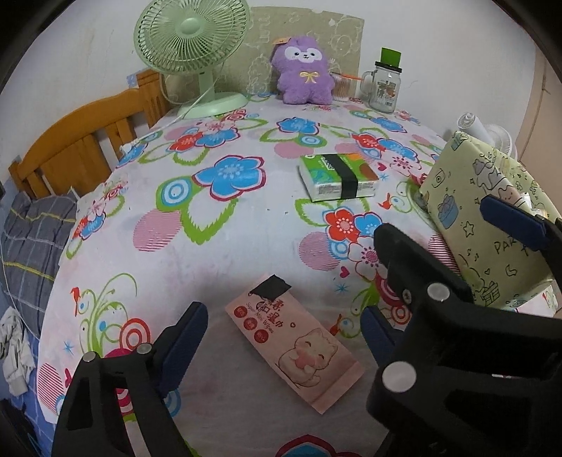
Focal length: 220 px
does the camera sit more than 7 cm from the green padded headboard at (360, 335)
I don't see any green padded headboard in this image.
how far apart the point at (282, 303) and the flowered tablecloth at (228, 253)
Answer in a sentence.
The distance is about 6.3 cm.
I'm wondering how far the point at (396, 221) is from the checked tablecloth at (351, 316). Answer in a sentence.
I'd need a view that shows the checked tablecloth, and this one doesn't.
